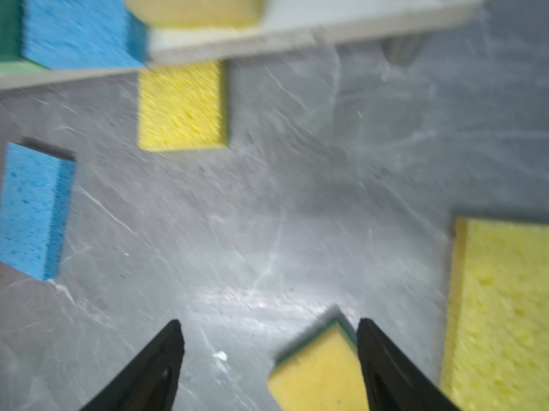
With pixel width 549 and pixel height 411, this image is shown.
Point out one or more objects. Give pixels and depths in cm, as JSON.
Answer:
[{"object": "green-backed yellow sponge", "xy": [315, 373], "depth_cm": 17.0}]

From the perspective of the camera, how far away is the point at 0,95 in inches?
9.97

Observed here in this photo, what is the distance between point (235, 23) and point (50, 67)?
0.436ft

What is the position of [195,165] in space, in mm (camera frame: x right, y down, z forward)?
(-71, -34, 204)

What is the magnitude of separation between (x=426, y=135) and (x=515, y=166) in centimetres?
5.7

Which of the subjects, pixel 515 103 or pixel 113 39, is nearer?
pixel 113 39

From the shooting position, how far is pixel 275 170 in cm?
18.9

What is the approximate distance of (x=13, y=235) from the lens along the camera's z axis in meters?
0.240

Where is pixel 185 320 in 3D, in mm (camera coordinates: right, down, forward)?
(-83, 100, 214)

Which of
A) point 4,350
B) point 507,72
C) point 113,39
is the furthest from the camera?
point 4,350

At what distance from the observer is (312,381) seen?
17.1cm

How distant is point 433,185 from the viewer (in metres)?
0.166

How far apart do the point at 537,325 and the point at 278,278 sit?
0.167 meters

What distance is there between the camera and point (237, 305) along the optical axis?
0.203 meters

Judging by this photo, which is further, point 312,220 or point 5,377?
point 5,377

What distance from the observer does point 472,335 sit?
6.16 inches

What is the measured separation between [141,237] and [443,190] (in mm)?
256

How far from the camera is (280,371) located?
18.0 cm
